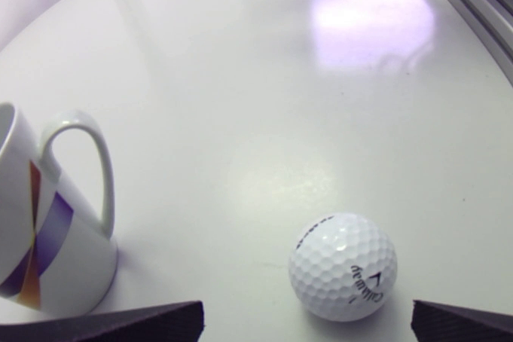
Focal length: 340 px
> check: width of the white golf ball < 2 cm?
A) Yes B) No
B)
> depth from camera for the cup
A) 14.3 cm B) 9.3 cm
B)
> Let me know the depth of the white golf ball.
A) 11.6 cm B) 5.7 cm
A)
